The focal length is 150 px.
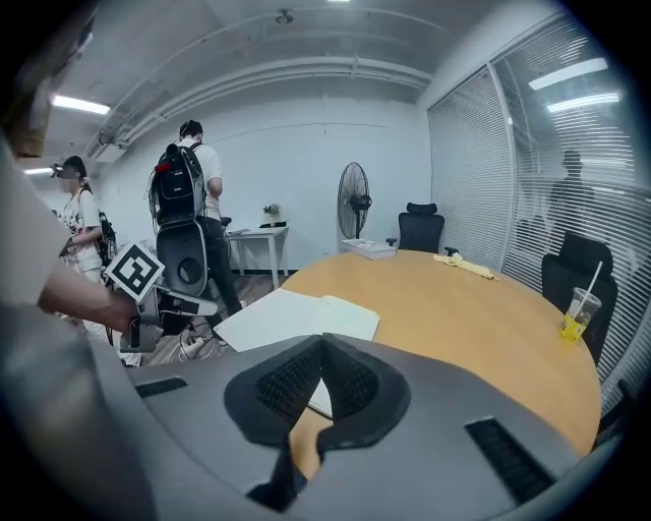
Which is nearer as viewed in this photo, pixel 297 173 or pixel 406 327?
pixel 406 327

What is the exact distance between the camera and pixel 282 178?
1.895 m

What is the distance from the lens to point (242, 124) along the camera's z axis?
1.636 metres

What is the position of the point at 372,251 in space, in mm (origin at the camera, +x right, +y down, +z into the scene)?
(216, -22, 664)

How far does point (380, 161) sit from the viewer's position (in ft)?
5.805

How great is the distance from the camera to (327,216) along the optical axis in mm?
2036

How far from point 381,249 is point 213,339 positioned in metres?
1.434

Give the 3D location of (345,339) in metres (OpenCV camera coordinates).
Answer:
(0.014, 0.055, 0.095)

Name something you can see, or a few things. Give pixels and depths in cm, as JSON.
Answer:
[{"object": "notebook", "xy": [296, 319], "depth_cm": 29.9}]

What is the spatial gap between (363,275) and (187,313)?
1.593 feet

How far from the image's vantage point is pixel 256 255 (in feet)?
7.451

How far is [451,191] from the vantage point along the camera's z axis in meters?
1.297

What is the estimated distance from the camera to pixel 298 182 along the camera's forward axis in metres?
1.912

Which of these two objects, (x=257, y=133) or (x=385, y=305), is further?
(x=257, y=133)

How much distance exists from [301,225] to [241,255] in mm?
1107

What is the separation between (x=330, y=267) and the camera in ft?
1.950

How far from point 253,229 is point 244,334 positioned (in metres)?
1.866

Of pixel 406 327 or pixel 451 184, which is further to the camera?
pixel 451 184
